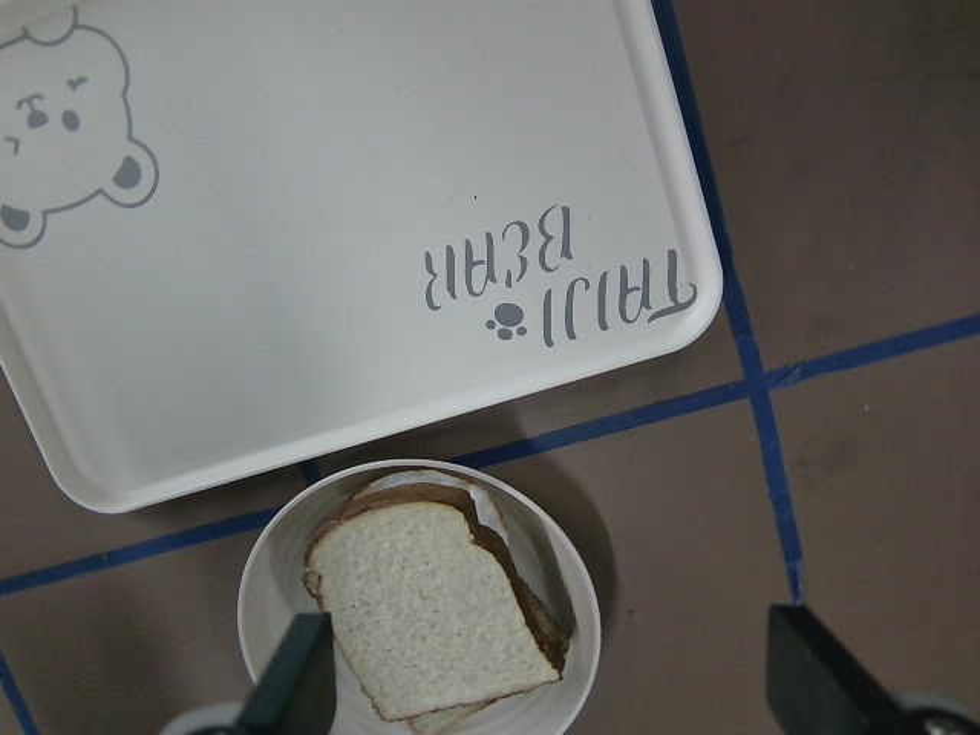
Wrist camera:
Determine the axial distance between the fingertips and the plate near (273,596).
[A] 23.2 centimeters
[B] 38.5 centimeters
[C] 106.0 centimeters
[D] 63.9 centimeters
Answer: A
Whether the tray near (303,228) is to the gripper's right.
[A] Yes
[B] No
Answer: B
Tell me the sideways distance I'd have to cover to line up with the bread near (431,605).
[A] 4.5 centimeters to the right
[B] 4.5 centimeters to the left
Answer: B
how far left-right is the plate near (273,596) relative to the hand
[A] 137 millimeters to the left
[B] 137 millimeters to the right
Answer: A
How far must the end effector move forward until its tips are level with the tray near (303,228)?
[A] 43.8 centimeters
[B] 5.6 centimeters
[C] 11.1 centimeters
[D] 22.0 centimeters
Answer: D
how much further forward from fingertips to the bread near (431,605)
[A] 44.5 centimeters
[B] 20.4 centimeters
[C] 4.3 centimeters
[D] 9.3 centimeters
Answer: B
